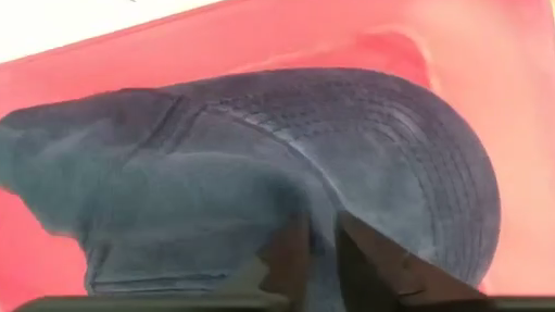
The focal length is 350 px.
point (390, 153) depth estimate: 11.6 centimetres
farthest of point (479, 32) and point (232, 225): point (479, 32)
lens-to-point (340, 109) distance: 11.9 centimetres
camera depth of point (464, 151): 12.3 centimetres
est. distance point (390, 153) to point (479, 32): 11.1 centimetres
point (273, 114) depth (from camera): 11.7 centimetres
point (181, 160) distance from viewpoint: 11.0 centimetres
